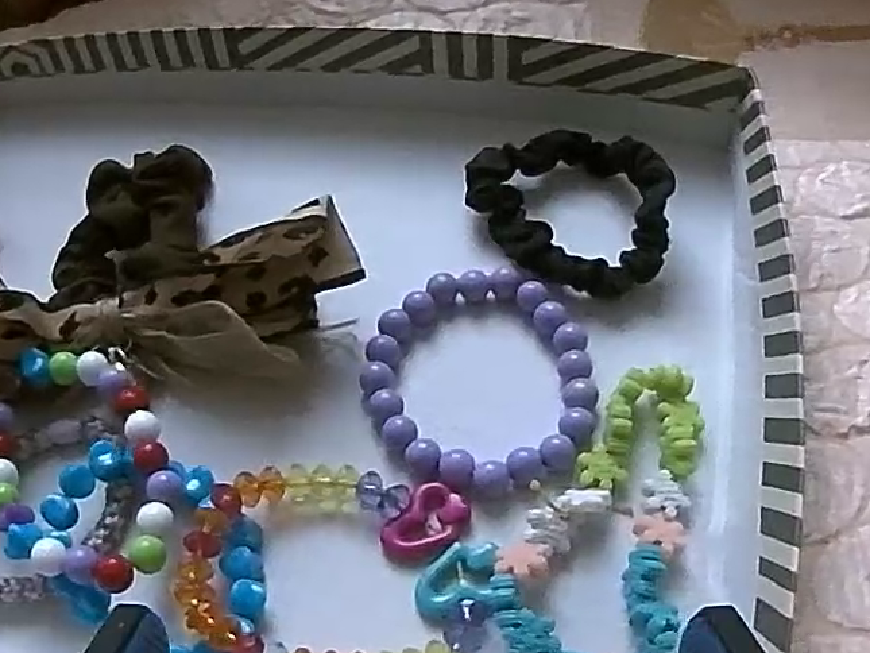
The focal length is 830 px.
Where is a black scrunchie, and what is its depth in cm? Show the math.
Pixel: (488, 178)
Edge pixels: (465, 198), (666, 224)
Size in the image = √((666 − 465)² + (224 − 198)²) = 203 px
True size ≈ 6.0 cm
Depth = focal length × true size ÷ size in the image = 830 × 6.0 ÷ 203 = 24.5 cm
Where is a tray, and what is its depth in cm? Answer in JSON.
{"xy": [370, 118], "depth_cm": 27.9}
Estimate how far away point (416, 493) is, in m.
0.205
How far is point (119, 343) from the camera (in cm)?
22.7
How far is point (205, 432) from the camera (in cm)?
22.4
